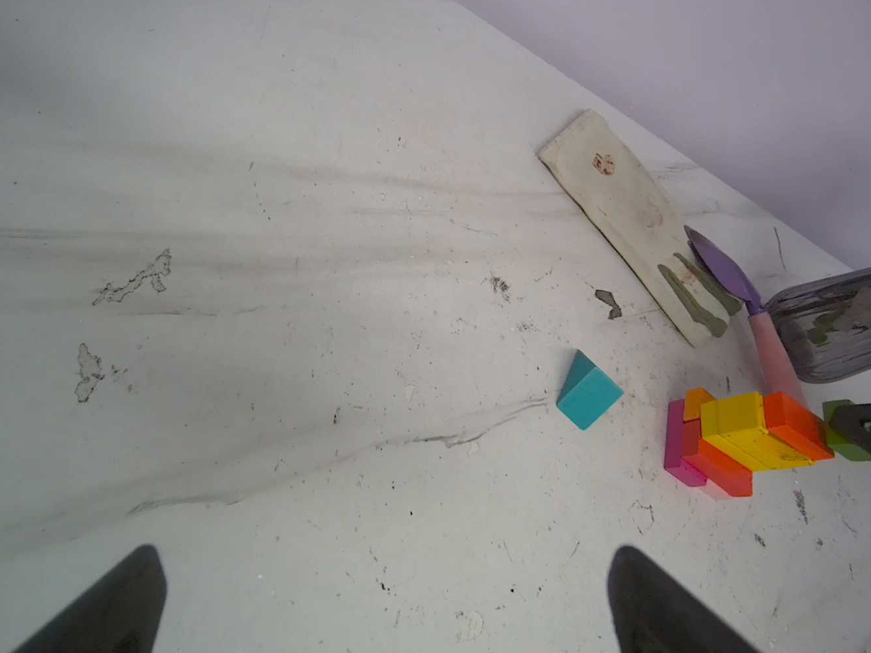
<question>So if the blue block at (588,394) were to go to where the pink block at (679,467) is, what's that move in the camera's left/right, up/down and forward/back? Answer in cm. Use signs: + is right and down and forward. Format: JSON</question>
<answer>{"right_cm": 7.9, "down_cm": 5.6, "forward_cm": 1.6}</answer>
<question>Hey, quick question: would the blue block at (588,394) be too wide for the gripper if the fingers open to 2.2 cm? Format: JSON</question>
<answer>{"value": true}</answer>
